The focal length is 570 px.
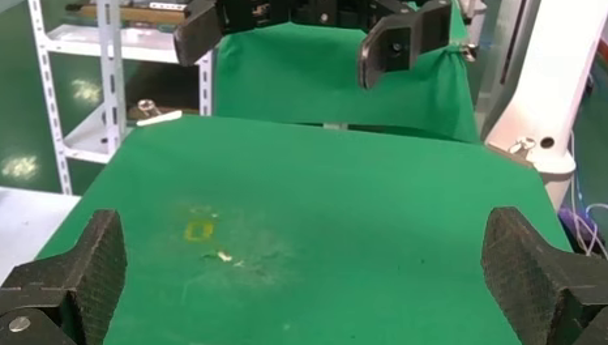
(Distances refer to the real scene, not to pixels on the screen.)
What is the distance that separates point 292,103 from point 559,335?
49.05 inches

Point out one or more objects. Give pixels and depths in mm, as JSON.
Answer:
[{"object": "cloth", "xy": [295, 298], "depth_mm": 563}]

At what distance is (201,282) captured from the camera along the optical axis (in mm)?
566

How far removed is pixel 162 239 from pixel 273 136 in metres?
0.281

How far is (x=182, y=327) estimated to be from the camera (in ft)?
1.688

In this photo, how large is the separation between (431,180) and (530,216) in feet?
0.425

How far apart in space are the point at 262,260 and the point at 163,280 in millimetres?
107

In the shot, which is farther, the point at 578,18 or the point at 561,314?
the point at 578,18

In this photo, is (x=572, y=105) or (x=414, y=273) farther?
(x=572, y=105)

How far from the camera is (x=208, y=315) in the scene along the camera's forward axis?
1.742 feet

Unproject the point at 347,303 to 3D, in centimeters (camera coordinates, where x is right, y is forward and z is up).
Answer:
(4.2, 56.6, -13.1)

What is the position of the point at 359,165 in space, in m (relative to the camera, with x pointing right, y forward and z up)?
(0.074, 0.794, 0.009)

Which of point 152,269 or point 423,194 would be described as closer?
point 152,269

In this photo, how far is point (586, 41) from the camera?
1.665 m

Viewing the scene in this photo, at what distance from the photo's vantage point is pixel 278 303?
555 millimetres

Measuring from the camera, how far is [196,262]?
593 millimetres

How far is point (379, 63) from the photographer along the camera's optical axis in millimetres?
280

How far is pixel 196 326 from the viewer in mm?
519
